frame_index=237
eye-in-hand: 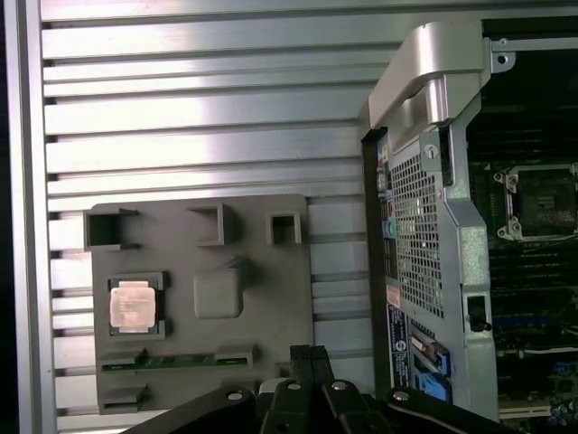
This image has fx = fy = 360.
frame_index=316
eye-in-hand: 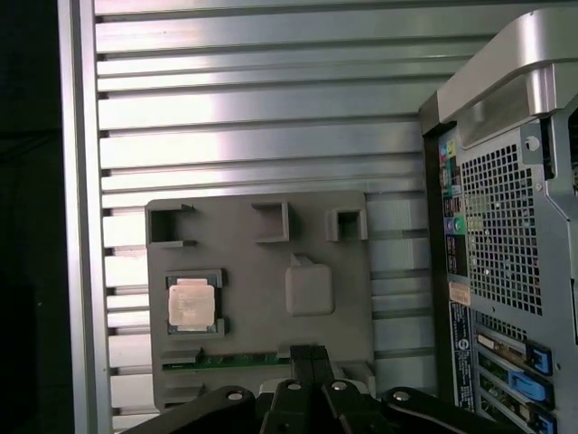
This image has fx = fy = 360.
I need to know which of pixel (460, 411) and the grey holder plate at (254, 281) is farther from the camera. The grey holder plate at (254, 281).
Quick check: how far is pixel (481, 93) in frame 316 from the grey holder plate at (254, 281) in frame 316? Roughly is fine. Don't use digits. Twenty-five centimetres.
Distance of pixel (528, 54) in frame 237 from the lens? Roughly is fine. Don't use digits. Twenty-one centimetres.
